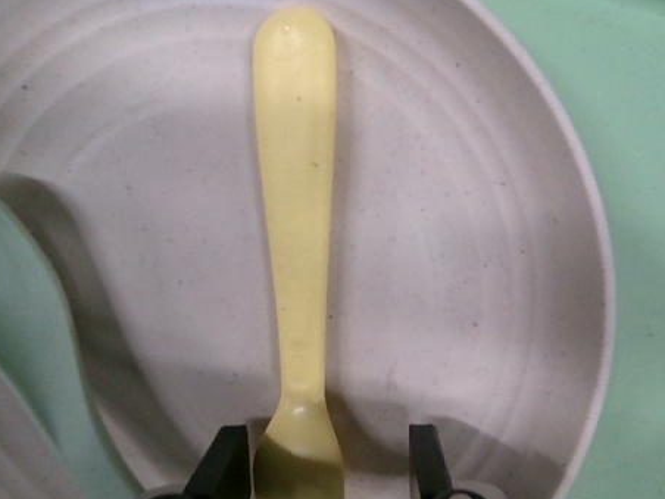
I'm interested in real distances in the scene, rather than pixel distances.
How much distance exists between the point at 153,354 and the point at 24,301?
3.6 cm

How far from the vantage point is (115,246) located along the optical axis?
0.533 ft

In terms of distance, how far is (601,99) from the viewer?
15.1cm

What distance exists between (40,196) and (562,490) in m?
0.16

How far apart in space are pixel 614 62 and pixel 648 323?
0.243ft

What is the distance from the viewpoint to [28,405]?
0.506ft

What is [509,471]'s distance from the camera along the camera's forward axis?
0.514 feet

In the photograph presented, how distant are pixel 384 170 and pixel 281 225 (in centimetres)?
3.2

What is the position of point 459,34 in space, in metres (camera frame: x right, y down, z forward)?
(0.031, -0.052, 0.135)

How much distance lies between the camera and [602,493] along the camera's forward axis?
0.17 m

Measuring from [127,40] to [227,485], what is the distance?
0.380 feet

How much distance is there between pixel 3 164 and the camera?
16.1cm

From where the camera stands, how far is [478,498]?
0.12 metres

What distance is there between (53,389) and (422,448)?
0.10 m

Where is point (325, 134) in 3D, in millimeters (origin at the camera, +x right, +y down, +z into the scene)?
(-2, -29, 145)

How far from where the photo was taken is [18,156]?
0.526 feet

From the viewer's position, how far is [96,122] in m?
0.16

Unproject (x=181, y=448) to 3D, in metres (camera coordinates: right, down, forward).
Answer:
(-0.044, 0.058, 0.169)
